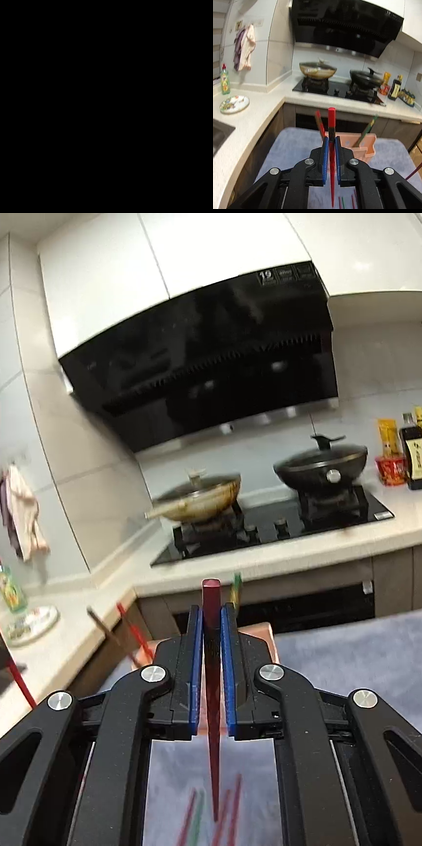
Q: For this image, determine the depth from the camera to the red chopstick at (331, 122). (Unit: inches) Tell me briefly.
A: Maybe 4.7 inches.
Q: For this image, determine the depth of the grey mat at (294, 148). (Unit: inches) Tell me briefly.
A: Maybe 17.8 inches.
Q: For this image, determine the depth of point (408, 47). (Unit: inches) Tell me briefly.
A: Maybe 37.2 inches.
